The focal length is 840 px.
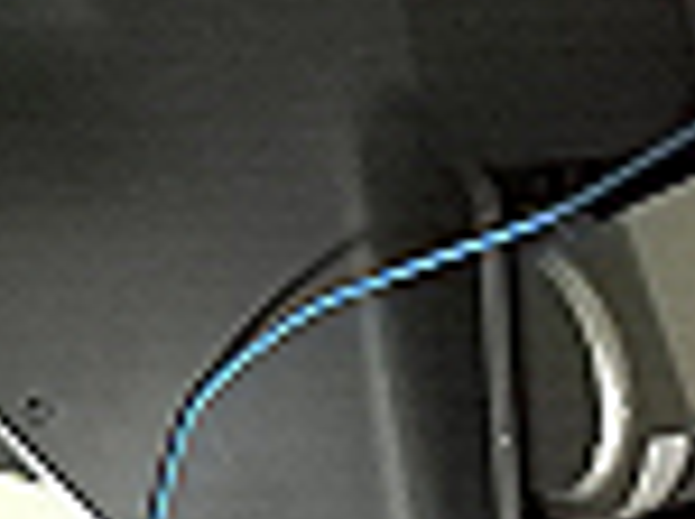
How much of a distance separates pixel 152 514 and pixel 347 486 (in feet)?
0.259

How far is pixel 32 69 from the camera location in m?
0.309

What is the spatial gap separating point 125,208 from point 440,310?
5.18 inches

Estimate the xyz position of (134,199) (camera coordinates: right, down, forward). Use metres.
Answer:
(-0.083, -0.024, 0.321)

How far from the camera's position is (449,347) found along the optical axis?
345 millimetres

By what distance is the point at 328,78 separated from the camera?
345mm

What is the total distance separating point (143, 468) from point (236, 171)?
0.121m

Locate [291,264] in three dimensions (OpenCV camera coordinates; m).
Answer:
(-0.023, 0.002, 0.338)

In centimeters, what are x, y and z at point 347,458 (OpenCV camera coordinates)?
(-0.1, 8.1, 34.6)

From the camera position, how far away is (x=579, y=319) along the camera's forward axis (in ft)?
1.014

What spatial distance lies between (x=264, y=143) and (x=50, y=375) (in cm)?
12.3

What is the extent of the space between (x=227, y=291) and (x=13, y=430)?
0.096 meters

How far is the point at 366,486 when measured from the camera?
0.349 meters

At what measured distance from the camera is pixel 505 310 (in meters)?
0.331

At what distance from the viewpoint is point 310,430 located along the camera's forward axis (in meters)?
0.341

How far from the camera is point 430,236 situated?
34.8 cm

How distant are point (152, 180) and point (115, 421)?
3.71 inches

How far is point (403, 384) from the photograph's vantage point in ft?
1.146
